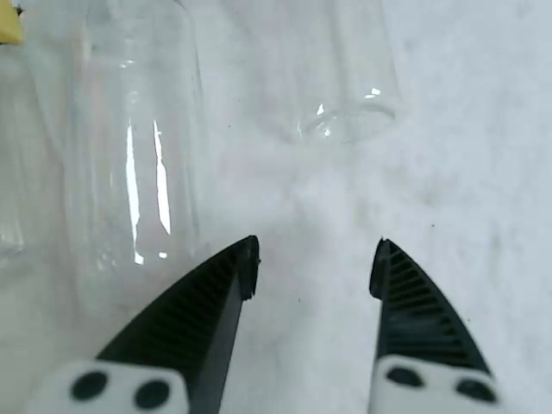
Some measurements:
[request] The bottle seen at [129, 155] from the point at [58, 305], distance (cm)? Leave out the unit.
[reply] 6.1
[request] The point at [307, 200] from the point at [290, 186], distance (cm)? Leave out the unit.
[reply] 0.9
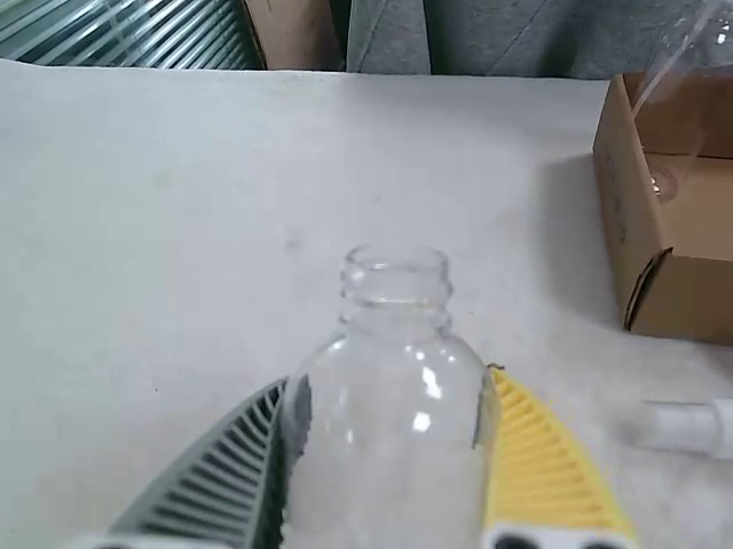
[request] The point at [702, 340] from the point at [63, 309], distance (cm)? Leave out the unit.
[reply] 33.8
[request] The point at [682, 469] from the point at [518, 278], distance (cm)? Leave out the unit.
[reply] 11.6
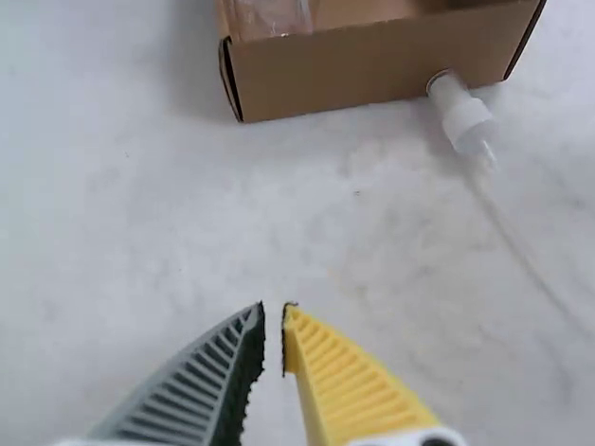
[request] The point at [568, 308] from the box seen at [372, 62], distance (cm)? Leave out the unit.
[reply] 14.5
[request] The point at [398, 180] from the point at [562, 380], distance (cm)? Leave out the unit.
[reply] 10.9
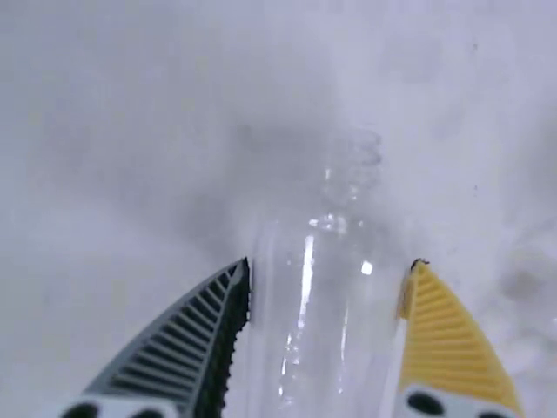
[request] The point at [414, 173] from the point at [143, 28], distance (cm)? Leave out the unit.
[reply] 9.4
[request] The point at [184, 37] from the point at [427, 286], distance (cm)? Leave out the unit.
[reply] 9.9
